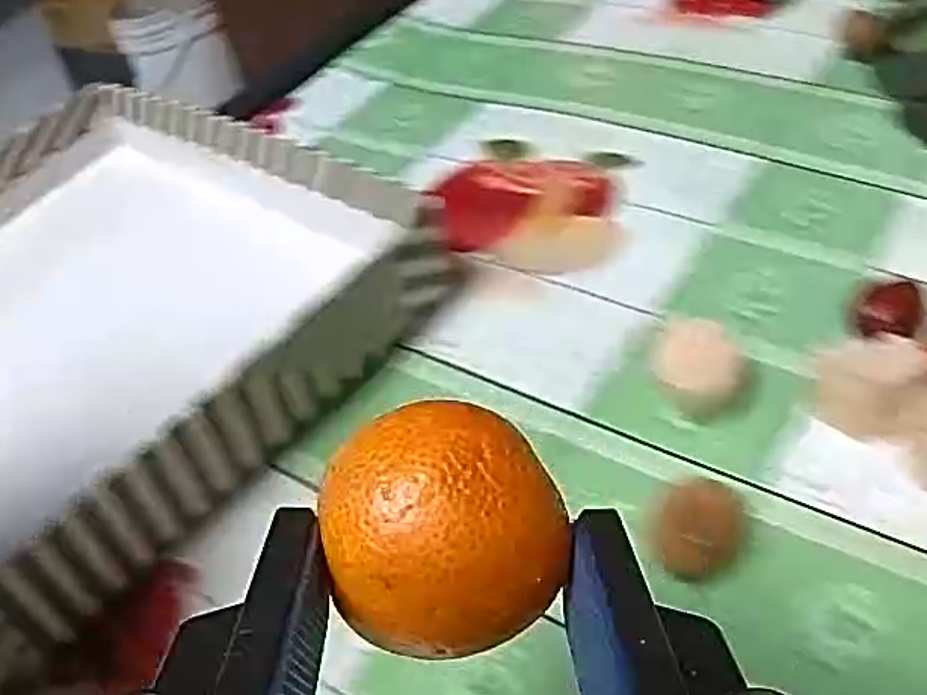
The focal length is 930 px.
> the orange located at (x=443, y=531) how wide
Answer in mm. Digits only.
31
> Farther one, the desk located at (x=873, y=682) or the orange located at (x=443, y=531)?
desk
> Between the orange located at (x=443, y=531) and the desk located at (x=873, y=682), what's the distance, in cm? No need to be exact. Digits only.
14
